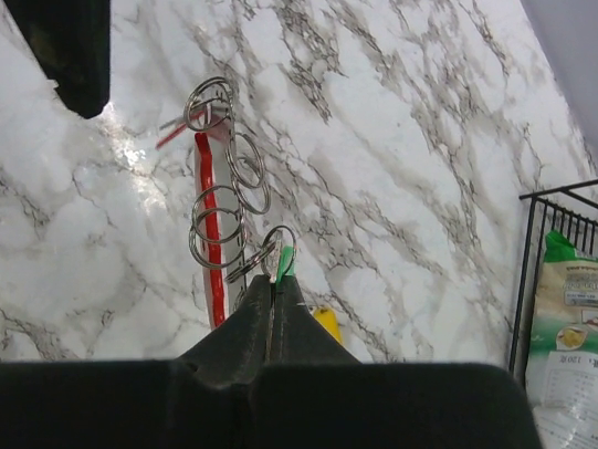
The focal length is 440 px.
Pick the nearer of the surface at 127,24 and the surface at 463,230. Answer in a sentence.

Looking at the surface at 127,24 and the surface at 463,230, what sits nearer the lens is the surface at 127,24.

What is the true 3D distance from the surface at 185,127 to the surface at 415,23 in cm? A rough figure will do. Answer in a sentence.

Measured point to point, the surface at 185,127 and the surface at 415,23 are 29cm apart.

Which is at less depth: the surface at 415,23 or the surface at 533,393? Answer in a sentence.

Comparing the surface at 415,23 with the surface at 533,393, the nearer to the camera is the surface at 533,393.

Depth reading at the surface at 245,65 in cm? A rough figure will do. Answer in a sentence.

The photo places the surface at 245,65 at a depth of 41cm.

